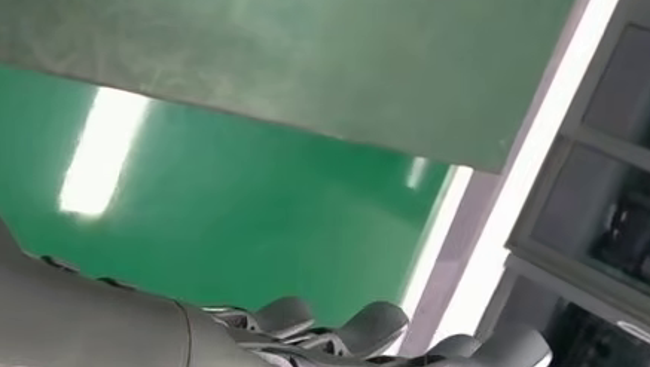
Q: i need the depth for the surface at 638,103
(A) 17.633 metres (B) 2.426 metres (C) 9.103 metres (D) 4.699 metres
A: B
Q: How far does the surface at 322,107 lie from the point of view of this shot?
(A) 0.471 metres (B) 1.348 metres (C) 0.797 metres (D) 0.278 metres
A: A
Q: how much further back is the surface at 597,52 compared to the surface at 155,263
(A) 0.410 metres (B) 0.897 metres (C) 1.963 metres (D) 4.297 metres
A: C
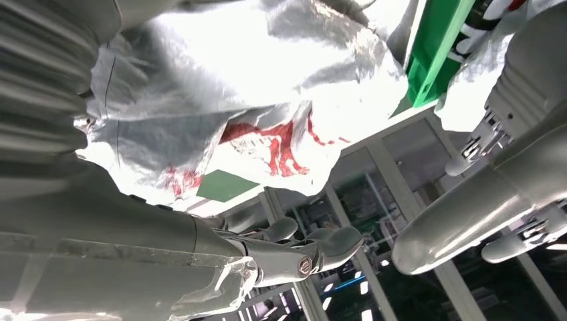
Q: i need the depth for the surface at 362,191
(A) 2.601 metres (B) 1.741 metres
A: A
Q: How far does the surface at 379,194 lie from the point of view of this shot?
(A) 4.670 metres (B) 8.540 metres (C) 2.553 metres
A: C
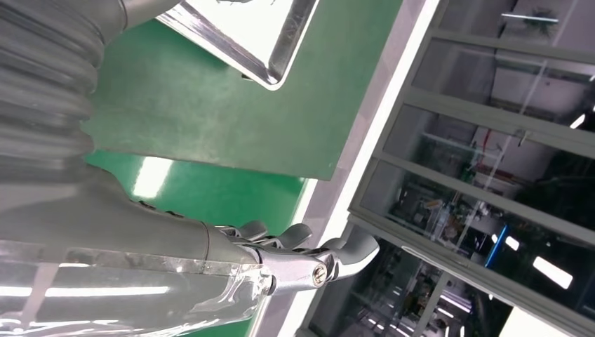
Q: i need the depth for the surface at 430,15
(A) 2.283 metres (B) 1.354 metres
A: A
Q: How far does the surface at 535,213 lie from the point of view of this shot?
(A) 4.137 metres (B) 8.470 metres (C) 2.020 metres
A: C
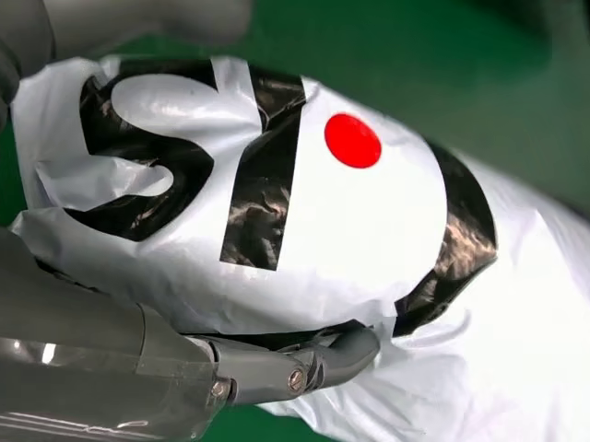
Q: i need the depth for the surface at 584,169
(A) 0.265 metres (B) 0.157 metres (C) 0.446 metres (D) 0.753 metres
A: A
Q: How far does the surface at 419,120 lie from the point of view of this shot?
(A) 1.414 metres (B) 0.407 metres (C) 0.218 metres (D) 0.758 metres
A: C
